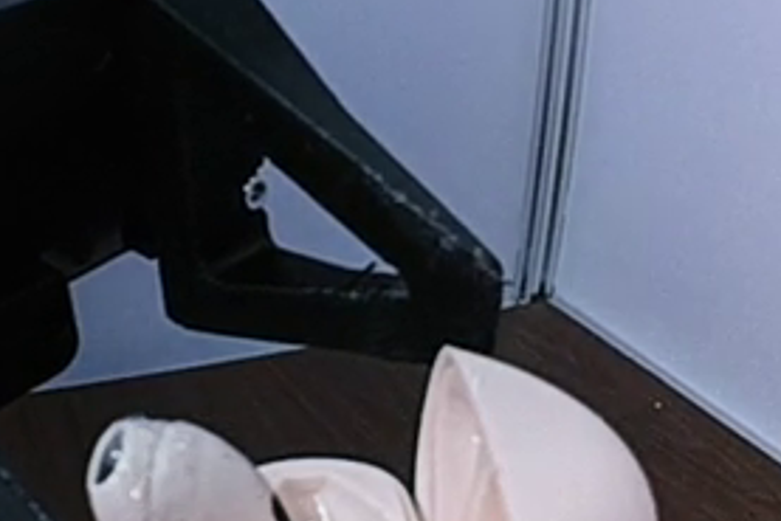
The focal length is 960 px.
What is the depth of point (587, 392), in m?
0.76
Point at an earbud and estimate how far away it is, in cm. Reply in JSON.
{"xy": [184, 505], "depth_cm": 8.2}
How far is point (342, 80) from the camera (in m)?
0.82
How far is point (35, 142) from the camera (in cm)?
15.3
